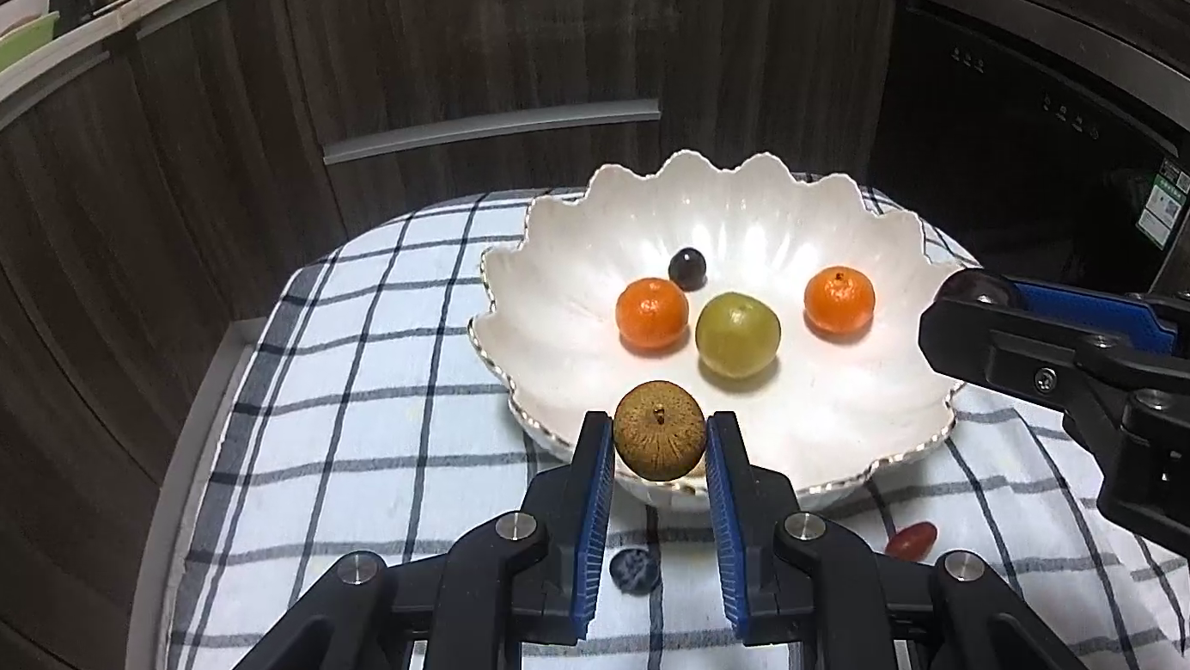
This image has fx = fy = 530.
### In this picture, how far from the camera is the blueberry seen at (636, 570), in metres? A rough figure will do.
0.21 metres

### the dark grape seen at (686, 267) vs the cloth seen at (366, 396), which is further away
the dark grape

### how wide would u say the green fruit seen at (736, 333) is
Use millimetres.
47 millimetres

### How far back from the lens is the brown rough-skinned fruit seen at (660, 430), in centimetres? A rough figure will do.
11 centimetres

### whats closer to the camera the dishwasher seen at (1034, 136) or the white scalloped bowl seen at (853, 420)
the white scalloped bowl

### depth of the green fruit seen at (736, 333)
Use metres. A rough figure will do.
0.28 metres

